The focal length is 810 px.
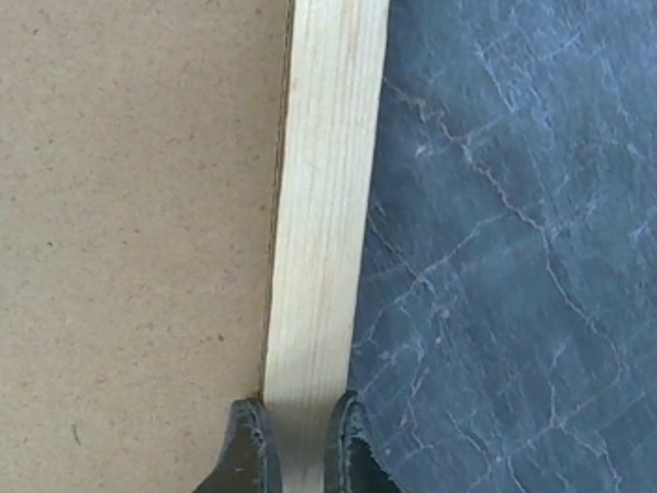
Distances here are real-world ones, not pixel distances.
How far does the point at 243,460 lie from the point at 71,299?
0.057 metres

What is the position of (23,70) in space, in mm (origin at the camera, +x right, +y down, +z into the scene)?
(-51, -29, 136)

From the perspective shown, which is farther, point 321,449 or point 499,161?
point 499,161

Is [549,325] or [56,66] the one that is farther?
[549,325]

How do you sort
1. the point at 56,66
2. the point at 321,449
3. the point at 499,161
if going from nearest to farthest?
the point at 321,449, the point at 56,66, the point at 499,161

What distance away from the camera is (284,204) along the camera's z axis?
5.44 inches

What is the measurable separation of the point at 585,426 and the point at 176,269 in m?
0.095

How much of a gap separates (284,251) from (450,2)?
2.11 inches

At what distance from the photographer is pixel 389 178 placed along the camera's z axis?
0.155m

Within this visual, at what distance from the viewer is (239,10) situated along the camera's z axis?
0.138 meters

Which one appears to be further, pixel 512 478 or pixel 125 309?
pixel 512 478

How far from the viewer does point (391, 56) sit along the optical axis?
150mm

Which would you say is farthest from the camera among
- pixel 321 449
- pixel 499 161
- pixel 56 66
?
pixel 499 161

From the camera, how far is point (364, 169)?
0.140 meters

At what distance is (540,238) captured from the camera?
0.531 ft

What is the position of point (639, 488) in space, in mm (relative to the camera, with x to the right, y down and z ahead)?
(71, 55, 180)

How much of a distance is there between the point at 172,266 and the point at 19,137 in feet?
0.112

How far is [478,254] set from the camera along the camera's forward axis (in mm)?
161

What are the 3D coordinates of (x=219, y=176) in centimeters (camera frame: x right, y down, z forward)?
(-1.9, -1.2, 14.5)

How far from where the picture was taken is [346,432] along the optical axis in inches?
4.77

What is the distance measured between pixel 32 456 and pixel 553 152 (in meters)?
0.117

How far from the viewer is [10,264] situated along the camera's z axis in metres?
0.144

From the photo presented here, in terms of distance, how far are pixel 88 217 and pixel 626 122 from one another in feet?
0.336
